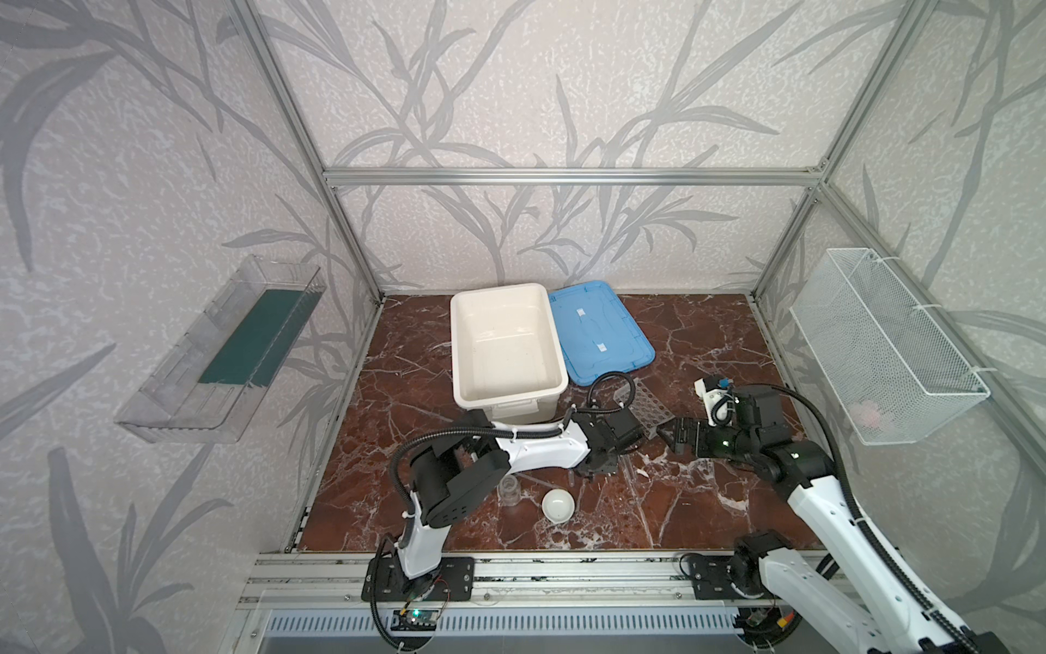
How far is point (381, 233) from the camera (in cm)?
110.8
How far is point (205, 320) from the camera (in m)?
0.662
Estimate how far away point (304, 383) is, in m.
0.933
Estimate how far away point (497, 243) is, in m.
1.144
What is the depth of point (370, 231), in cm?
110.5
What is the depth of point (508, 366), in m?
1.064
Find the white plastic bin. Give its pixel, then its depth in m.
(509, 365), 1.066 m
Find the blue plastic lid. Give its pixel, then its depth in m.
(600, 338), 1.120 m
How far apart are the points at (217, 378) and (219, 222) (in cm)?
27.0
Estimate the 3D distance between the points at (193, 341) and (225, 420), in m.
0.188
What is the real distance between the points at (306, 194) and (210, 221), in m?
0.293
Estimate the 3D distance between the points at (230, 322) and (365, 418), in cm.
36.9
